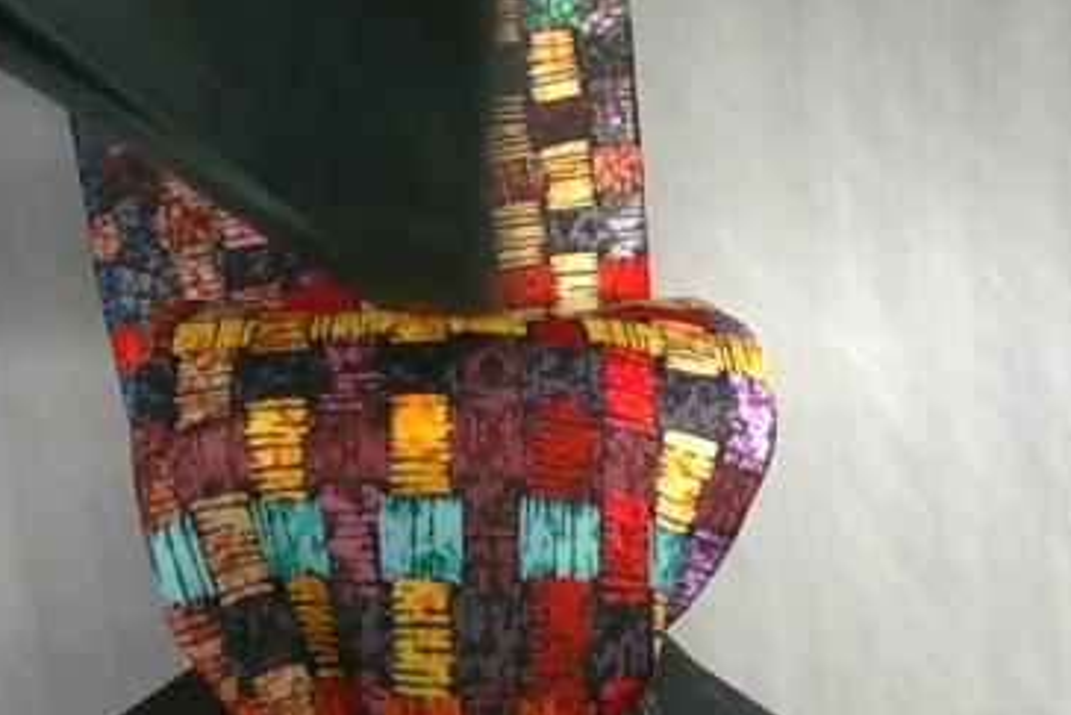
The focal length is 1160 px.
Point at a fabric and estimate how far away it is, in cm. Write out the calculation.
Location: (436, 528)
Edges: (141, 506), (754, 347)
Size in pixels = sqrt((754 - 141)^2 + (506 - 347)^2) = 633 px
Actual size ≈ 5.5 cm
Distance = focal length * actual size / size in pixels = 1160 * 5.5 / 633 = 10.1 cm
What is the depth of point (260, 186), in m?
0.085
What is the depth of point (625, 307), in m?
0.105
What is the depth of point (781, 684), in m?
0.158
